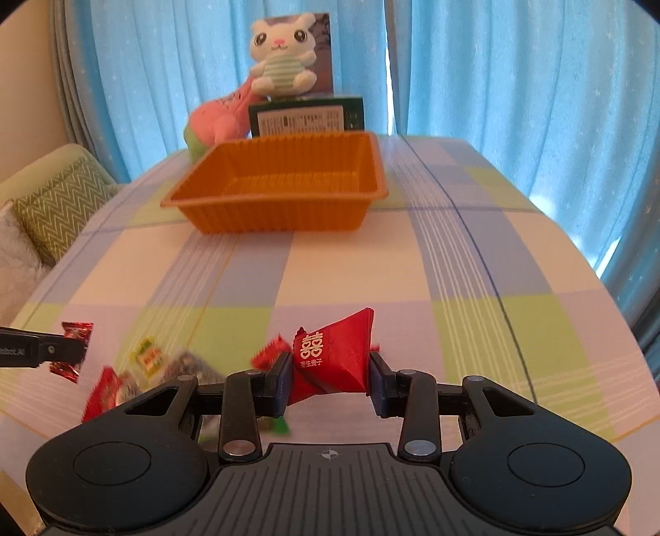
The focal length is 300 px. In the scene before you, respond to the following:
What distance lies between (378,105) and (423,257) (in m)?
0.56

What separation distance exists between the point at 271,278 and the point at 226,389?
23.4 centimetres

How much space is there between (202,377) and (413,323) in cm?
17.6

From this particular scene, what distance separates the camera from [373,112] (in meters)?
0.70

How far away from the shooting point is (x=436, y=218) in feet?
1.26

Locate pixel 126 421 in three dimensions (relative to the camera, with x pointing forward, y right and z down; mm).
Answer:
(57, -48, 33)

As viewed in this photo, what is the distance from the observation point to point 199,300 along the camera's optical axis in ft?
0.96

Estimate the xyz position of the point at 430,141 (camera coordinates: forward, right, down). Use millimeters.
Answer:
(647, 239, -339)

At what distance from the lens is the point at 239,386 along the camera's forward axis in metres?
0.08

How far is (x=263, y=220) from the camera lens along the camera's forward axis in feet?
1.17

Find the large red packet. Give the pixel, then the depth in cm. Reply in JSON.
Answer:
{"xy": [334, 355], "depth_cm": 12.4}

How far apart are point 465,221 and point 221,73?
0.83m

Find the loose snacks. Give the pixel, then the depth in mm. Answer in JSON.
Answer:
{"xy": [144, 359], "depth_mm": 226}

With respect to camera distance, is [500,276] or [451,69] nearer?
[500,276]

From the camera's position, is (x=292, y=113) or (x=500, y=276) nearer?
(x=500, y=276)

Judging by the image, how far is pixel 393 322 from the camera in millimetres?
262

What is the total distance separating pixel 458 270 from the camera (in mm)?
305

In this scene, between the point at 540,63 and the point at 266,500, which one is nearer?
the point at 266,500

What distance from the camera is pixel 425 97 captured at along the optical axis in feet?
2.28
